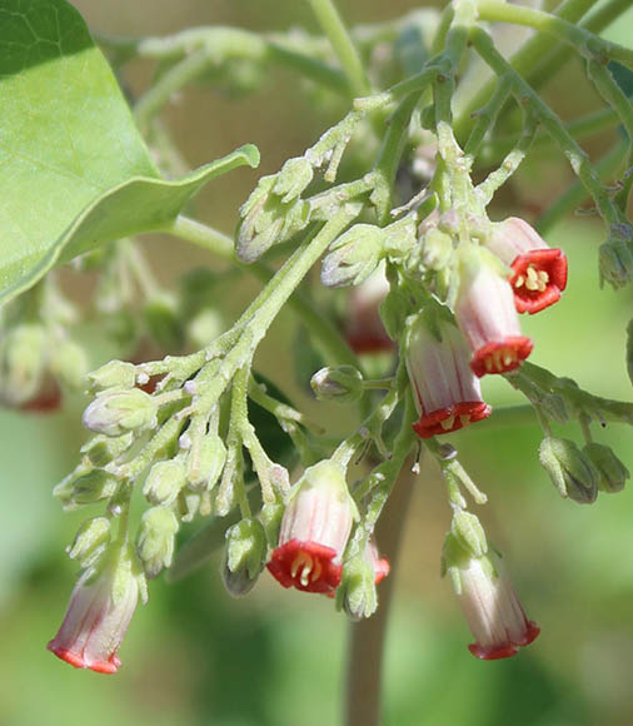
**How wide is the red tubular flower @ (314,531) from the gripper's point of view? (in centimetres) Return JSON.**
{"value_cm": 0.7}

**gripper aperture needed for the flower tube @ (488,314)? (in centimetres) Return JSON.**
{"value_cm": 0.6}

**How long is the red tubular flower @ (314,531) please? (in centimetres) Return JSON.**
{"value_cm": 1.3}

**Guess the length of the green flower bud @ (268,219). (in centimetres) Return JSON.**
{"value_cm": 1.0}

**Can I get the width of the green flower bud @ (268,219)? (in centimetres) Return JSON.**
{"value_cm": 0.6}

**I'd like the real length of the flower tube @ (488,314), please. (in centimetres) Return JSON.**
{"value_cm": 1.3}

